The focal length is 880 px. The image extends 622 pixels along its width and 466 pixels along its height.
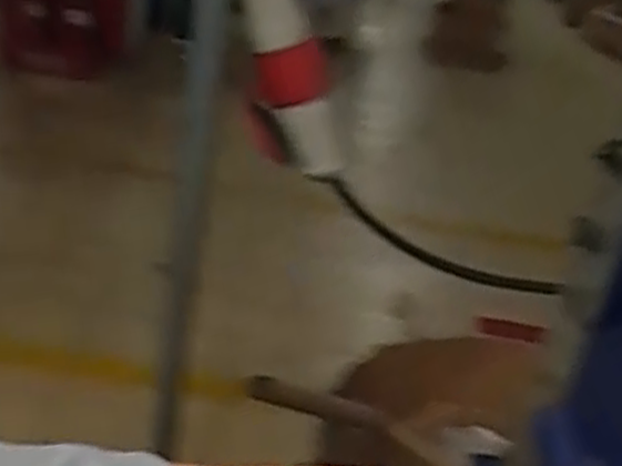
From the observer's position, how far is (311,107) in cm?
85.5

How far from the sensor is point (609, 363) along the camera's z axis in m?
0.68

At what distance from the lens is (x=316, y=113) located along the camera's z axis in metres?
0.87

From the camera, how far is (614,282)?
0.75 meters

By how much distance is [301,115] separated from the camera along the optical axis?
0.87m

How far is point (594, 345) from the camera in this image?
733 mm

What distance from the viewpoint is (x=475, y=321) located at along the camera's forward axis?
9.544 ft

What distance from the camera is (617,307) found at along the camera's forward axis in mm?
756
